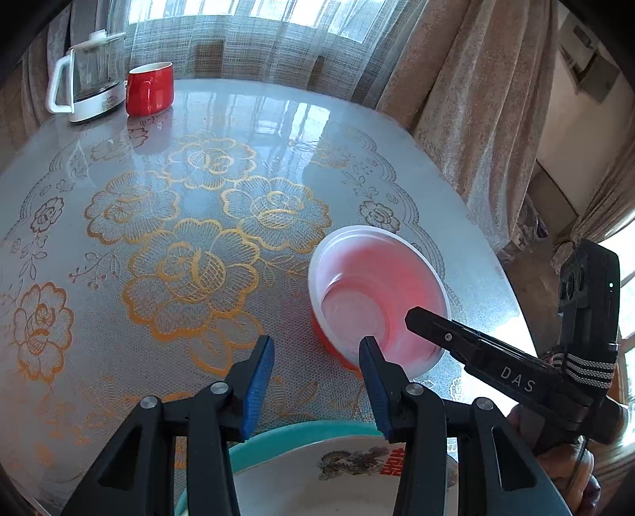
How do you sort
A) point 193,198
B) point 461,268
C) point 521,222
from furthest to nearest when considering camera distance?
point 521,222 → point 461,268 → point 193,198

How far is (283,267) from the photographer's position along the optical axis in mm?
206

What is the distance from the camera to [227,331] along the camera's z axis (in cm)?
16.3

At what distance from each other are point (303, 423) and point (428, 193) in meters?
0.399

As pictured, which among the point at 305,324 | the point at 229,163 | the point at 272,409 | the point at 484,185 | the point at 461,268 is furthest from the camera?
the point at 484,185

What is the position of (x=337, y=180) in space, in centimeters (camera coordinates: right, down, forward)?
(2.8, -12.6, 29.9)

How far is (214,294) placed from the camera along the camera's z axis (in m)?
0.173

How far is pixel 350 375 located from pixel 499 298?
296mm

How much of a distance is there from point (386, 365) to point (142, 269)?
0.613 ft

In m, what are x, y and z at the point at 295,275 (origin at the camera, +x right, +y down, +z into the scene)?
(-0.017, -0.002, 0.206)

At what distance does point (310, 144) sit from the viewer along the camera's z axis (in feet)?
1.091

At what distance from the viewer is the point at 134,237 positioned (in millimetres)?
170

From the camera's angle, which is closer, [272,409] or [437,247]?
[272,409]

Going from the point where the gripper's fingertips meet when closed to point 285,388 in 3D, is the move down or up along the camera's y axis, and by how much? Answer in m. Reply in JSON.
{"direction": "down", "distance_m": 0.042}

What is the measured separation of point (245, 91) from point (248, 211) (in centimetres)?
38.3

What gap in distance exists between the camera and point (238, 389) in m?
0.077

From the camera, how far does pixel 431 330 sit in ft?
0.488

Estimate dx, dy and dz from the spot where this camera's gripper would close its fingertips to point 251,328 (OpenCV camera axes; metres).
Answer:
(-0.046, 0.002, 0.040)

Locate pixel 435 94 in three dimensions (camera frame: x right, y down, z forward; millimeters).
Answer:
(404, -616, 572)

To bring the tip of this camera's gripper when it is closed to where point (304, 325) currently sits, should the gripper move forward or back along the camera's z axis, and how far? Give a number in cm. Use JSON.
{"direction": "forward", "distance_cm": 5.5}

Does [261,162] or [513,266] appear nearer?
[261,162]

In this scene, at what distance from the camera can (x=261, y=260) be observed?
202mm

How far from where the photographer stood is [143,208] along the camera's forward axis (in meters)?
0.187

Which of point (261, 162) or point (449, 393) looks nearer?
point (449, 393)

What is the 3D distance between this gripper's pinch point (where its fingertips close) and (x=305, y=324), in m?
0.056

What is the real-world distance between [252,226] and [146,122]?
0.948 ft

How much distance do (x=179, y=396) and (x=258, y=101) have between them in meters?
0.496
